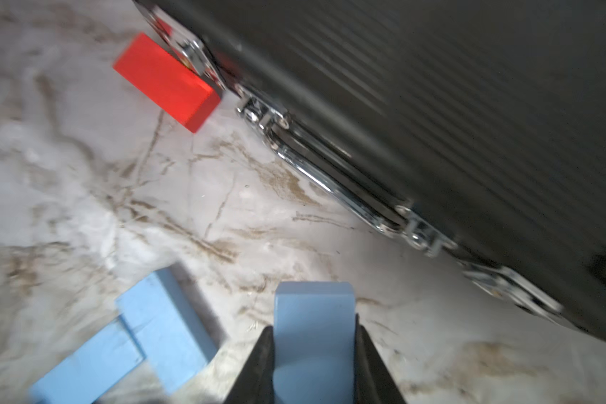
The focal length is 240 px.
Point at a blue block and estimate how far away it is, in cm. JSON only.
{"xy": [313, 306], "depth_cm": 8.2}
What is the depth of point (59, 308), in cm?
15.4
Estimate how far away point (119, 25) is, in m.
0.171
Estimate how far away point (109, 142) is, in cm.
16.3
